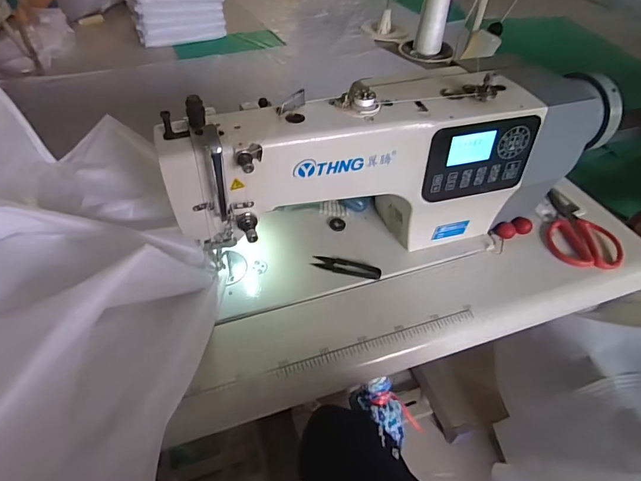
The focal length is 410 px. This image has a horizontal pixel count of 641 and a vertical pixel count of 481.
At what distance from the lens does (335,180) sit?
1.552ft

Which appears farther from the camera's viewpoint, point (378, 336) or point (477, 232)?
point (477, 232)

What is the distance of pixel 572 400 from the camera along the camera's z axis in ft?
2.63

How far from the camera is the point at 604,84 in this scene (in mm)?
581

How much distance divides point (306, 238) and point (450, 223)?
21.6 centimetres

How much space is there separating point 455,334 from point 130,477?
397 mm

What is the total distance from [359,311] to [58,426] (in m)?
0.34

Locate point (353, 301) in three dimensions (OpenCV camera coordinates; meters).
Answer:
(0.042, 0.077, 0.545)

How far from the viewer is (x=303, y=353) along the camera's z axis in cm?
50.6

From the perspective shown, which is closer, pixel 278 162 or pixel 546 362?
pixel 278 162

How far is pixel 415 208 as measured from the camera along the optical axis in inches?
21.41

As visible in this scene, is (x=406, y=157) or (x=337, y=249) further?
(x=337, y=249)

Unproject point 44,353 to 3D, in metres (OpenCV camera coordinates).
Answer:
(-0.242, 0.098, 0.354)

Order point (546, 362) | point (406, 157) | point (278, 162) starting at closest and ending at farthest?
point (278, 162), point (406, 157), point (546, 362)

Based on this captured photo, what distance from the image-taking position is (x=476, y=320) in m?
0.56

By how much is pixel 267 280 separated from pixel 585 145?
0.49 metres

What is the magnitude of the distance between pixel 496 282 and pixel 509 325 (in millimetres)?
66

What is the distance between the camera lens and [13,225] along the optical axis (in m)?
0.49

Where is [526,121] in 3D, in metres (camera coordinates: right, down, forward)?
(0.253, -0.147, 0.504)

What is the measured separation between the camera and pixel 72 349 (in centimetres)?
37.0

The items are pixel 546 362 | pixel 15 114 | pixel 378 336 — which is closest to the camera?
pixel 378 336

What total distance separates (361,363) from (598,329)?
0.57 metres

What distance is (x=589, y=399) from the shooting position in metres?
0.78
